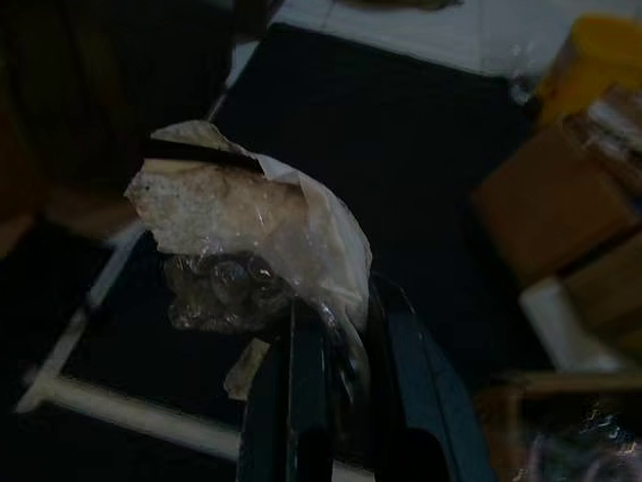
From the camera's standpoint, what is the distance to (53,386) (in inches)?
29.23

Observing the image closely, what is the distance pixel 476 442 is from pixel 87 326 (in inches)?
34.14

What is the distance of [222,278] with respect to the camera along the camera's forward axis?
0.105 metres

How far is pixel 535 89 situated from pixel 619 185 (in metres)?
0.690

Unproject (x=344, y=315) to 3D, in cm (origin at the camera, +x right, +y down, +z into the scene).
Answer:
(0.4, 1.4, 9.0)

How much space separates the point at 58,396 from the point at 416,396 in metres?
0.826

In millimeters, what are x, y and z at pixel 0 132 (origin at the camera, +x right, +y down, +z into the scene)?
(-281, -95, 393)

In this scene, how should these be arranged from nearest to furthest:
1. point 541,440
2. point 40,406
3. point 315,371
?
point 315,371 → point 541,440 → point 40,406

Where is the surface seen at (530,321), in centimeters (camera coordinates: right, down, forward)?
(42.7, 16.4, 95.6)

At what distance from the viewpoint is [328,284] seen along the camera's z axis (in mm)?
93

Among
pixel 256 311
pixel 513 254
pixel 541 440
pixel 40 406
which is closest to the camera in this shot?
pixel 256 311

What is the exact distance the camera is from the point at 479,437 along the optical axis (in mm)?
69

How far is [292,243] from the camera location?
9.9 centimetres

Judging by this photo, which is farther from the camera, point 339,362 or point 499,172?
point 499,172

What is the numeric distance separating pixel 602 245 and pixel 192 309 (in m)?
0.899

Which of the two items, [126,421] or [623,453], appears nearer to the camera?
[623,453]

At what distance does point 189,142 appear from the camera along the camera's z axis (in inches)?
4.40

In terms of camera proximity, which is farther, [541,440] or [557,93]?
[557,93]

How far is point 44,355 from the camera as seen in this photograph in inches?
30.26

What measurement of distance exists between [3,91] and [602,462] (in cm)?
63.4

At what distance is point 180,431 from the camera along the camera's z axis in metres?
0.734

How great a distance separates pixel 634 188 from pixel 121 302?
93.5cm

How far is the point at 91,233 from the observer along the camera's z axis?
0.910m
